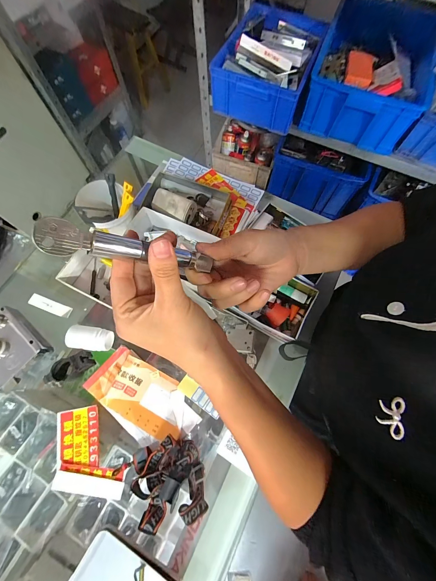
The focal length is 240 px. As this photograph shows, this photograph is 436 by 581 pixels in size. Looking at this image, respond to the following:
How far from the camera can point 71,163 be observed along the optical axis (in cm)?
140.0

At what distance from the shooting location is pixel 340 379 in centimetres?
36.4

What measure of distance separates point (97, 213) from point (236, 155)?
93.6cm

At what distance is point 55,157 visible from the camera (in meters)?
1.320

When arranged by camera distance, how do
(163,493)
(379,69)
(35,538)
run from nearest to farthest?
(163,493) < (35,538) < (379,69)

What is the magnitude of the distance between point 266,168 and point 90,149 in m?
1.099

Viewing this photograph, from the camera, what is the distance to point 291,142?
108.1 cm

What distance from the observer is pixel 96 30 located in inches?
48.72

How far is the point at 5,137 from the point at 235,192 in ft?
4.077

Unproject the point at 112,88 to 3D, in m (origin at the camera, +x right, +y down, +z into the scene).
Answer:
(-0.617, -1.197, 1.464)

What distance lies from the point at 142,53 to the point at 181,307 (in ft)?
7.397

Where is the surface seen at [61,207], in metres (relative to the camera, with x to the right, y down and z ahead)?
(-0.907, -0.483, 1.448)

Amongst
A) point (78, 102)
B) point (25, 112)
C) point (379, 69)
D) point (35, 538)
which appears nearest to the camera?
point (35, 538)

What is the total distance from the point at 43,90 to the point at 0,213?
599mm

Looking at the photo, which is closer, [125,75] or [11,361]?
[11,361]

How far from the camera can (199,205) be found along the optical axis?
482mm

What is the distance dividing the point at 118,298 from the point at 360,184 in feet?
3.482

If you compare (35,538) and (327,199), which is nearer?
(35,538)

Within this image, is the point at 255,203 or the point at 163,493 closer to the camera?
the point at 163,493

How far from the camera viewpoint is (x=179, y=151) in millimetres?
1947

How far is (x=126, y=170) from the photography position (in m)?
0.560

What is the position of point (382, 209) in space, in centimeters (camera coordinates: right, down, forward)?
(21.0, -10.3, 29.8)

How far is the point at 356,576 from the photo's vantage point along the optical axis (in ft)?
0.577
